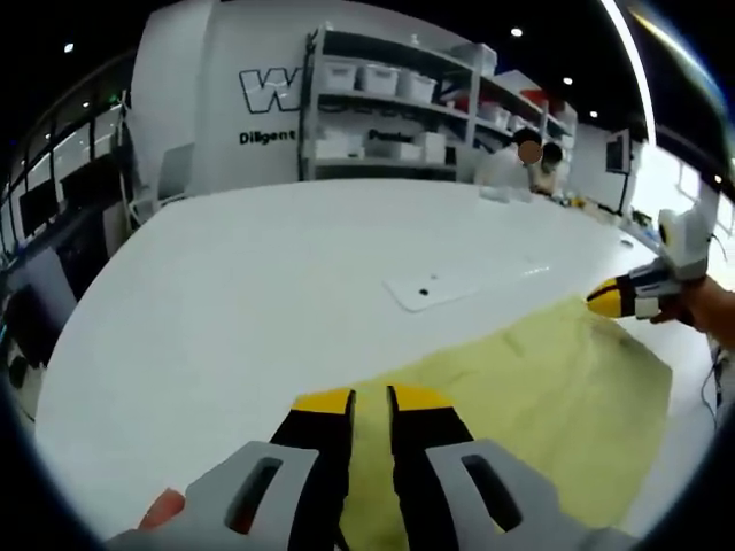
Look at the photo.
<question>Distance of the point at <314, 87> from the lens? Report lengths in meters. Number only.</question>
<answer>1.275</answer>
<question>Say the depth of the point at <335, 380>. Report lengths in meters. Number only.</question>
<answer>0.153</answer>
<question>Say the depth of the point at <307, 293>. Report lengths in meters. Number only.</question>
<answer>0.233</answer>
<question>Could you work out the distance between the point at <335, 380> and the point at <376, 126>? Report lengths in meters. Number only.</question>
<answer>2.617</answer>
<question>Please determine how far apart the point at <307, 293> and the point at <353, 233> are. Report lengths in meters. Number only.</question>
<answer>0.157</answer>
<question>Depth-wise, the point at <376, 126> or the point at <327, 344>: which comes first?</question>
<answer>point at <327, 344></answer>
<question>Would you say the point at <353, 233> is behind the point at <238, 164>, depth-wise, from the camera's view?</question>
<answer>no</answer>
